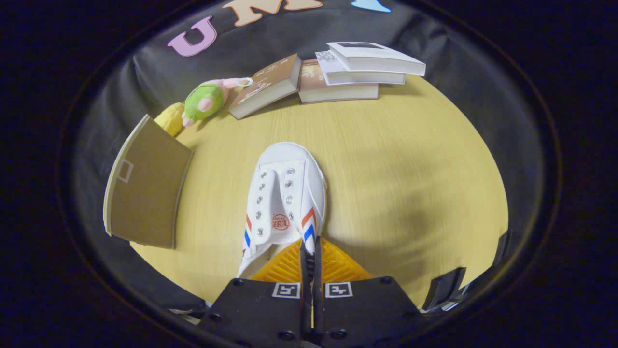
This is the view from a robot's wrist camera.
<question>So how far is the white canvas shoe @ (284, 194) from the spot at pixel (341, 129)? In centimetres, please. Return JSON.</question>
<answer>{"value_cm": 16.1}</answer>
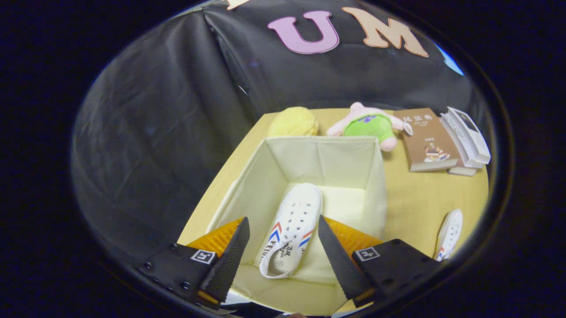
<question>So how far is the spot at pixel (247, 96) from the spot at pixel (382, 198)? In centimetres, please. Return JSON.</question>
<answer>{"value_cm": 91.9}</answer>
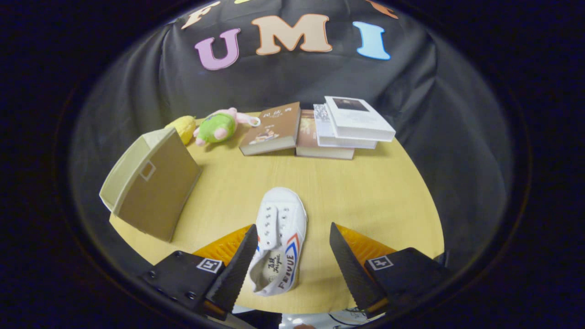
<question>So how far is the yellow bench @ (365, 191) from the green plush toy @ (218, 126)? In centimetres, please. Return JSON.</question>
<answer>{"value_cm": 46.5}</answer>
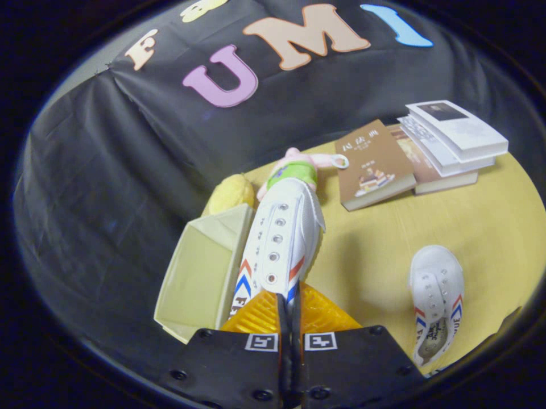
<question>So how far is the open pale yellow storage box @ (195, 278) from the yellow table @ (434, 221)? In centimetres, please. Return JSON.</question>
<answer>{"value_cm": 51.1}</answer>
